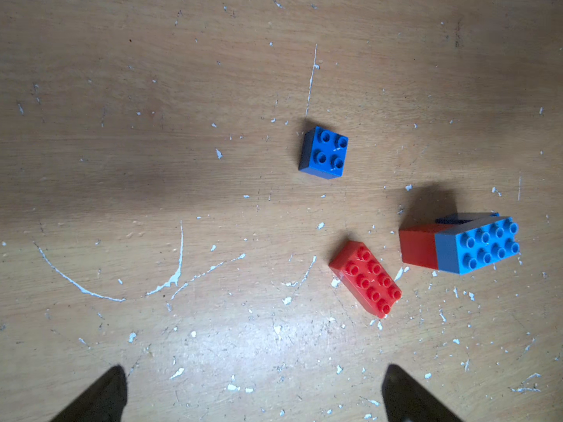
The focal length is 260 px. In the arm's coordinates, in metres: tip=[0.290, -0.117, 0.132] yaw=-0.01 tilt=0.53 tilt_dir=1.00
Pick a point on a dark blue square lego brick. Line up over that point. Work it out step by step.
Dark blue square lego brick: at (324, 144)
Where the gripper would land: (199, 288)
Error right in the image ~ 0.101 m
Error up in the image ~ 0.110 m
Image right, in the arm's axes = (cos(yaw), sin(yaw)) = (cos(-0.01), sin(-0.01)) = (1.000, -0.010)
Image up, in the arm's axes = (-sin(yaw), cos(yaw)) = (0.010, 1.000)
Move = error right * image right + error up * image up = 0.101 * (1.000, -0.010) + 0.110 * (0.010, 1.000) = (0.102, 0.109) m
New position = tip + move = (0.290, -0.117) + (0.102, 0.109) = (0.392, -0.008) m
Distance to move = sqrt(0.102**2 + 0.109**2) = 0.149 m
Lined up before the move (within 0.02 m)? 0.149 >= 0.02, so no
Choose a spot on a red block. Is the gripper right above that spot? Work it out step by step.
Red block: at (355, 266)
Where the gripper would land: (199, 288)
Error right in the image ~ 0.132 m
Error up in the image ~ 0.013 m
Image right, in the arm's axes = (cos(yaw), sin(yaw)) = (cos(-0.01), sin(-0.01)) = (1.000, -0.010)
Image up, in the arm's axes = (-sin(yaw), cos(yaw)) = (0.010, 1.000)
Move = error right * image right + error up * image up = 0.132 * (1.000, -0.010) + 0.013 * (0.010, 1.000) = (0.132, 0.012) m
New position = tip + move = (0.290, -0.117) + (0.132, 0.012) = (0.422, -0.105) m
Distance to move = sqrt(0.132**2 + 0.012**2) = 0.133 m
Lined up (within 0.02 m)? 0.133 >= 0.02, so no
